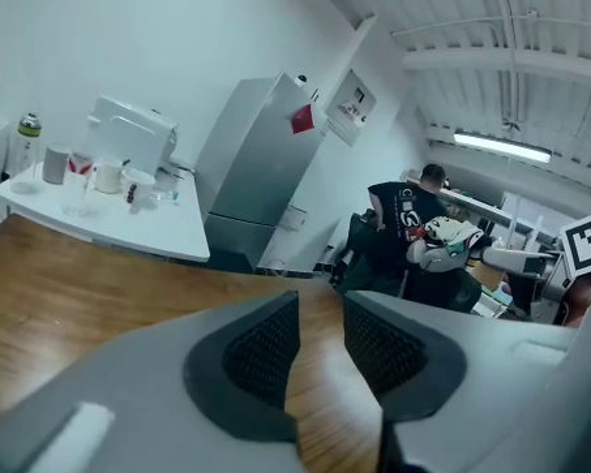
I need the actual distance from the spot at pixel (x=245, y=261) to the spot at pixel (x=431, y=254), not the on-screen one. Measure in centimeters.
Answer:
~103.1 centimeters
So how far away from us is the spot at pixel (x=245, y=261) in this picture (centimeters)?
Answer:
~123.0 centimeters
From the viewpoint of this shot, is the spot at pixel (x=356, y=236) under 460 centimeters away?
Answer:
yes
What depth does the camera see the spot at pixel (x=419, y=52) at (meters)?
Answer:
~1.316 meters
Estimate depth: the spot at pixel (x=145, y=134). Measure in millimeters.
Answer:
~563 millimeters
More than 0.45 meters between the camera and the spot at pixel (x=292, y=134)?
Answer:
yes
